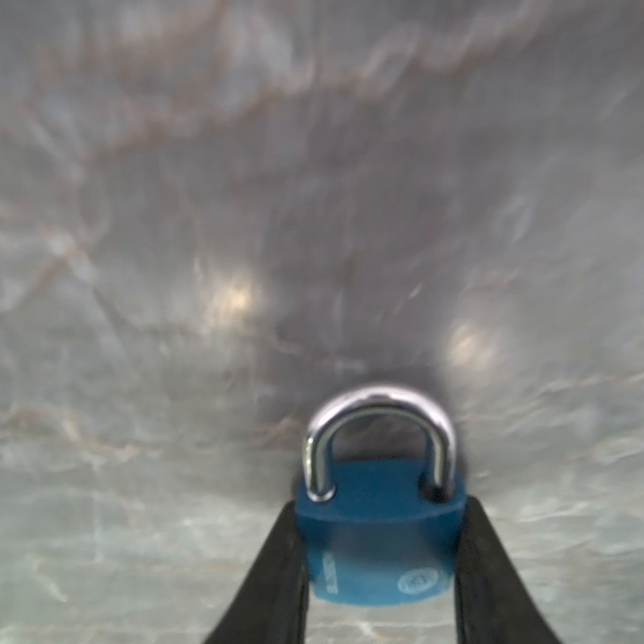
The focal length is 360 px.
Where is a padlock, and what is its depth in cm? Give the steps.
Location: (378, 513)
Endpoints: (302, 485), (464, 506)
Span in the image = sqrt((464 - 302)**2 + (506 - 485)**2) = 163 px
Real span ~ 3.7 cm
Distance = focal length * real span / span in the image = 360 * 3.7 / 163 = 8.2 cm
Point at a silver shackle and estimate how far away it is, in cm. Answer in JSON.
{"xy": [382, 399], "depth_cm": 8.1}
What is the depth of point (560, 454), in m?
0.10
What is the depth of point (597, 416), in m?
0.09
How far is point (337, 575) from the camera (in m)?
0.08
